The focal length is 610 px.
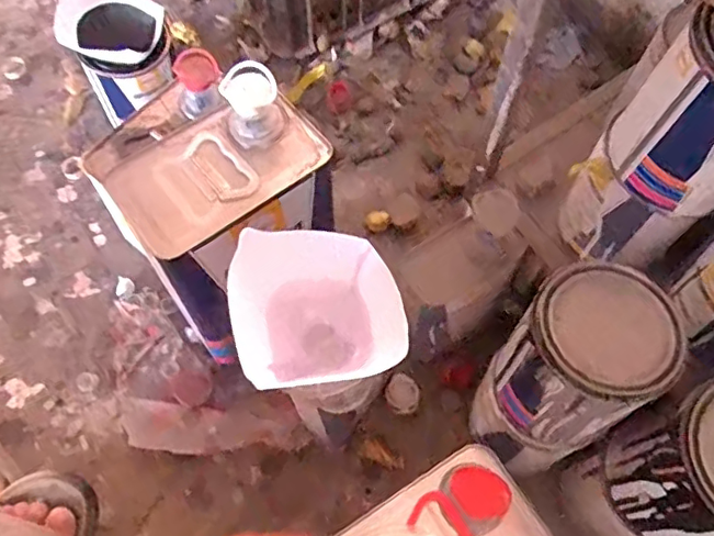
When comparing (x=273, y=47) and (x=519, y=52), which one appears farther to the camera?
(x=273, y=47)

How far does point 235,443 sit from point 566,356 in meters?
0.376

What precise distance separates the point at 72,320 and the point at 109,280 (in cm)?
6.0

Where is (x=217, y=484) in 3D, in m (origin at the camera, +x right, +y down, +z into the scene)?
(-0.149, 0.232, 0.658)

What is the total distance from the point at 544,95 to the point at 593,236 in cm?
39.6

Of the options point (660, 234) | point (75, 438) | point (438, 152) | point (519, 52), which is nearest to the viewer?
point (519, 52)

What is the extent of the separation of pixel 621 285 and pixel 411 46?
1.963 feet

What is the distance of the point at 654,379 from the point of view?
41.8cm

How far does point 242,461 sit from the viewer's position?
66.0cm

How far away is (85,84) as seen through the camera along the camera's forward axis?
0.851 meters

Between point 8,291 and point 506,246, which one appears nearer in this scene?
point 506,246

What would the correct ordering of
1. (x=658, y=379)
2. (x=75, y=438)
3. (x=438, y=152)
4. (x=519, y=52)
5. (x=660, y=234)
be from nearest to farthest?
(x=658, y=379) → (x=519, y=52) → (x=660, y=234) → (x=75, y=438) → (x=438, y=152)

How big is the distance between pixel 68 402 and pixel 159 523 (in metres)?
0.168

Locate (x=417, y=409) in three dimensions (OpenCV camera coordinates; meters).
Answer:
(0.066, 0.153, 0.668)

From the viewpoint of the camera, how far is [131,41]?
28.38 inches

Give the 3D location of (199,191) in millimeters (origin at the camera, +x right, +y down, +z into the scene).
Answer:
(-127, -61, 495)

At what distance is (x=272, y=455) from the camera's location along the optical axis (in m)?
0.663

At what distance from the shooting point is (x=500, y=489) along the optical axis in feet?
1.511

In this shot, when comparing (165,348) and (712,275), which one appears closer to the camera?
(712,275)

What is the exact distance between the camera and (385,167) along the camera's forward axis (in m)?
0.832

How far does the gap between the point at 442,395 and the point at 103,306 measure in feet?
1.332

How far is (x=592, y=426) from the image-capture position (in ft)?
1.540

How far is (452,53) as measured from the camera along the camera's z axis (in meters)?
0.908
